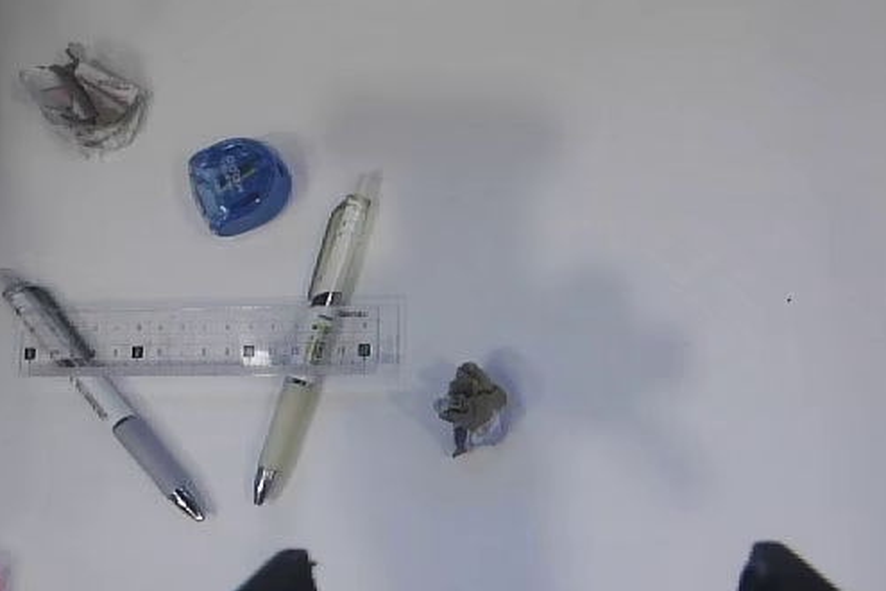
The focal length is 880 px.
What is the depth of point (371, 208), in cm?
38.8
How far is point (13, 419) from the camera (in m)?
0.397
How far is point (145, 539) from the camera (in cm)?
38.3
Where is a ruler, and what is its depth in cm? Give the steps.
Position in the image: (213, 339)
Opposite edges: (16, 345), (403, 336)
Size in pixels = sqrt((403 - 16)**2 + (345 - 336)**2) = 387 px
True size ~ 17.3 cm
Distance from the camera = focal length * true size / size in pixels = 880 * 17.3 / 387 = 39.3 cm
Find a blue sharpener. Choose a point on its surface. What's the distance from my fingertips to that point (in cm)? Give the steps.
Where the fingertips would meet: pixel (521, 571), depth ~ 12.1 cm
Blue sharpener: pixel (242, 179), depth ~ 37.8 cm
Ahead = object depth - fingertip depth = 37.8 - 12.1 = 25.7 cm
Right of the fingertips ~ -12.2 cm
Down from the fingertips ~ -11.4 cm
Total distance = sqrt(ahead**2 + right**2 + down**2) = sqrt(25.7**2 + (-12.2)**2 + (-11.4)**2) = 30.6 cm
